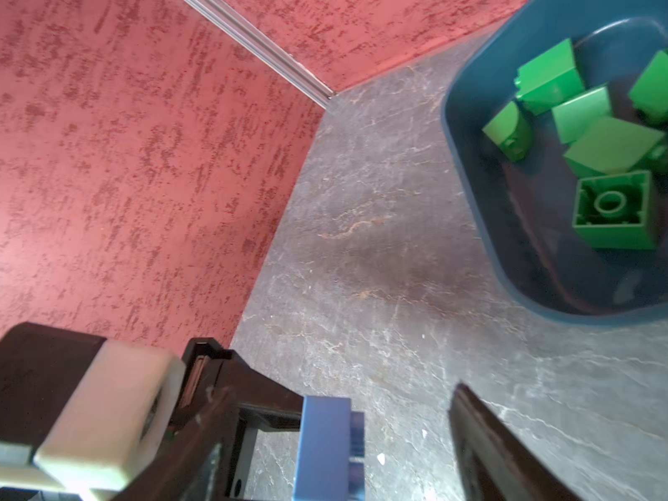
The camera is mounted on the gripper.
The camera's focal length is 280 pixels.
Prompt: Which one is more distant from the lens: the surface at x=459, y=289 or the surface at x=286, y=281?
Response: The surface at x=286, y=281

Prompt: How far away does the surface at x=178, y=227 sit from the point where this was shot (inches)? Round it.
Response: 26in

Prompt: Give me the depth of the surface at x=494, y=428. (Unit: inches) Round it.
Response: 3in

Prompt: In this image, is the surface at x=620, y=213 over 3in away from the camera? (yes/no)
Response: Yes

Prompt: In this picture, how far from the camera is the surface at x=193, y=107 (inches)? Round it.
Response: 24in

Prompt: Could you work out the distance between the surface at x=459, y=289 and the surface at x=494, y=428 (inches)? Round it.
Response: 9in

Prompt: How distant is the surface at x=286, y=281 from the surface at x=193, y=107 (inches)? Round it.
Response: 16in

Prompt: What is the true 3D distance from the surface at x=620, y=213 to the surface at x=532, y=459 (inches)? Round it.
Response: 7in

